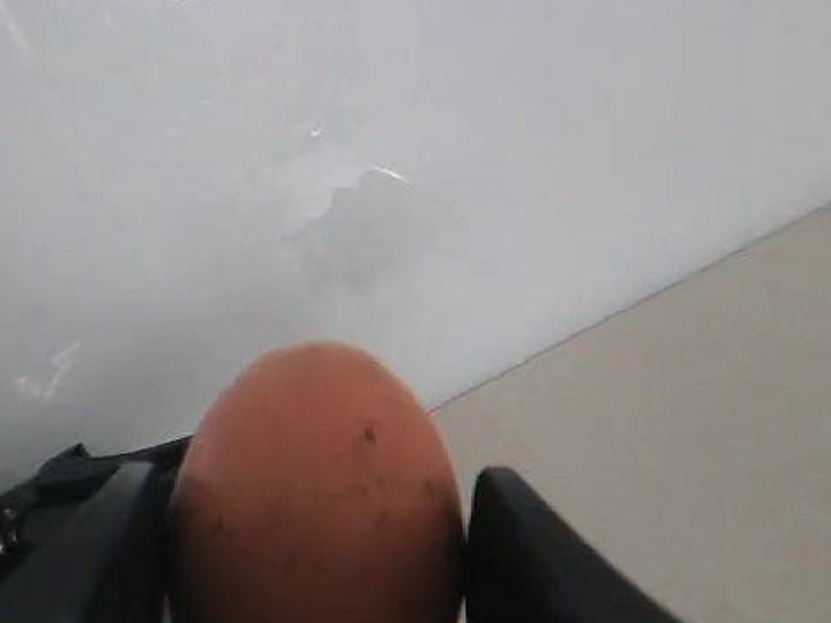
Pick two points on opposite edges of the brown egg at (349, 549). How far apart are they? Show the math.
Actual size ~ 3.6 cm
Edge pixels: (173, 549), (459, 549)
Apparent size = 459 - 173 = 286 px
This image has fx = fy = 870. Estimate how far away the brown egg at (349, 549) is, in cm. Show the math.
Distance from the camera = focal length * actual size / apparent size = 870 * 3.6 / 286 = 11.0 cm
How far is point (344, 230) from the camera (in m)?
0.728
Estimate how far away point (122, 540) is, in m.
0.096
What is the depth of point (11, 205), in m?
0.674
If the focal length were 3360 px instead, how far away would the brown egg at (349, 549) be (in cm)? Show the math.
Distance from the camera = focal length * actual size / apparent size = 3360 * 3.6 / 286 = 42.3 cm
